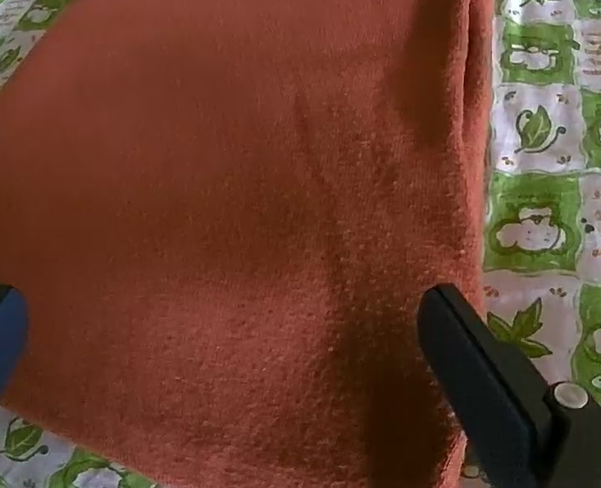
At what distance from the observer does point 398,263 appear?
0.148 meters

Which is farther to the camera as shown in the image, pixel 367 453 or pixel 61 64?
pixel 61 64

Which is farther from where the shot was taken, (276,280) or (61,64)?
(61,64)

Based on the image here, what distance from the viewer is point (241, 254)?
0.521ft

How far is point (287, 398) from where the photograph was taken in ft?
0.467

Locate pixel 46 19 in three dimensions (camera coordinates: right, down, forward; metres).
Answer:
(-0.172, -0.150, 0.286)

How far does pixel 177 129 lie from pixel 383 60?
0.086 metres

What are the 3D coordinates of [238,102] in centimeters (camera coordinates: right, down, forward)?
(-2.3, -5.4, 18.6)

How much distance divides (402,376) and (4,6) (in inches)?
14.73

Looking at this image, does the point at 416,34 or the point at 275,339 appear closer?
the point at 275,339

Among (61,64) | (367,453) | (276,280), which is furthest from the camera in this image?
(61,64)

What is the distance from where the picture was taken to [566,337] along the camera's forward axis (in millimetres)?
157

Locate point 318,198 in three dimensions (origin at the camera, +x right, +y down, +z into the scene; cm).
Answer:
(0.6, -1.5, 16.4)

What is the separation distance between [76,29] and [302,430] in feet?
0.676

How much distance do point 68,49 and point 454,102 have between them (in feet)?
0.574

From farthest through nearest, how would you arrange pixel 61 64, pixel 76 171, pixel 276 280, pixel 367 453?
pixel 61 64 → pixel 76 171 → pixel 276 280 → pixel 367 453

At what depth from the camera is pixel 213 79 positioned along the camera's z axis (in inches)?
7.53

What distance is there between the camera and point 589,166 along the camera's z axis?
0.602ft

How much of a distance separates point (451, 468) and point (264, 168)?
114 millimetres

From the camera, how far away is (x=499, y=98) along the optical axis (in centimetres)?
21.3

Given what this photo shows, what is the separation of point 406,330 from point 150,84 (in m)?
0.139

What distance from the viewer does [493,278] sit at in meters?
0.180

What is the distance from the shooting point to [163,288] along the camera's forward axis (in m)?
0.157
